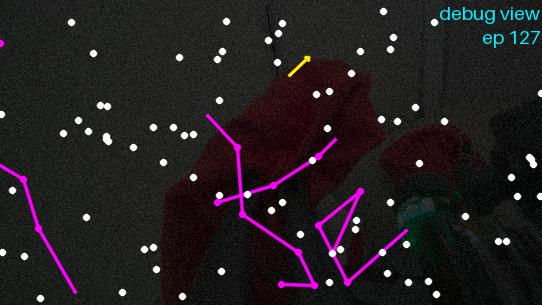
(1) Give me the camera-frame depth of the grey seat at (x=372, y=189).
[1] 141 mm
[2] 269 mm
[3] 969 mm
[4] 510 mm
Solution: 4
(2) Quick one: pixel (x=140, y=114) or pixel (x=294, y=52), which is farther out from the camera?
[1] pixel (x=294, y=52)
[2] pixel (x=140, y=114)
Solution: 1
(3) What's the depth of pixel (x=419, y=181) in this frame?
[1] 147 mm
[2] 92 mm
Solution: 1
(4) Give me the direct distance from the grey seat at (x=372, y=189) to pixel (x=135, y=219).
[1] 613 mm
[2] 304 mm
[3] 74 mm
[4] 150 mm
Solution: 1
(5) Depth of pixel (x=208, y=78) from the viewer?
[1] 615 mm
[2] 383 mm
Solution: 1
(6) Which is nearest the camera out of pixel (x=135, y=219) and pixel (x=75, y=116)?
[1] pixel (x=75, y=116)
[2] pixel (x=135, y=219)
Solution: 1
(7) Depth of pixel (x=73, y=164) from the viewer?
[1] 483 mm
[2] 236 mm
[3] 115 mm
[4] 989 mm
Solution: 1
